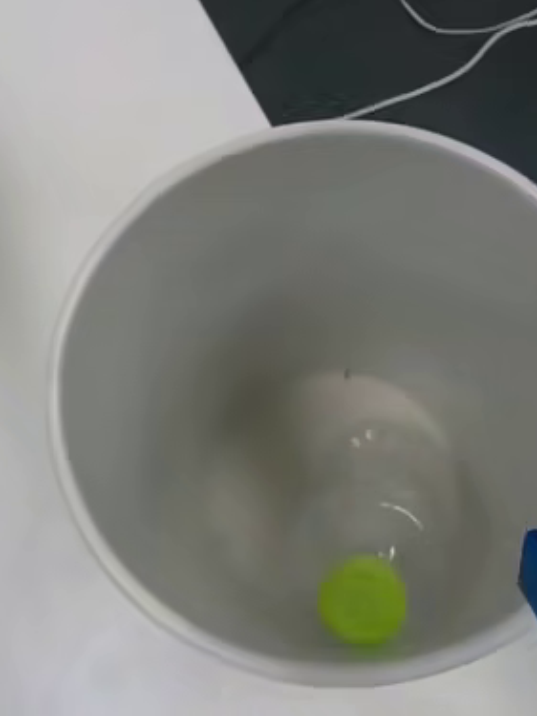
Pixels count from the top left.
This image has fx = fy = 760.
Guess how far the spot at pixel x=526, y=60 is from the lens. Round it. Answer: approximately 149 centimetres
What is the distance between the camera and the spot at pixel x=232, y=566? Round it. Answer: approximately 42 centimetres
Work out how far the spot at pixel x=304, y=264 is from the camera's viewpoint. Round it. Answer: approximately 38 centimetres
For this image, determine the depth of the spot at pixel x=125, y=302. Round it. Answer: approximately 31 centimetres
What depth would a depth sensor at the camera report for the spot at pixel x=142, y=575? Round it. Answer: approximately 26 centimetres
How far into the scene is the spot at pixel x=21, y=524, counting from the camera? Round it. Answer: approximately 49 centimetres
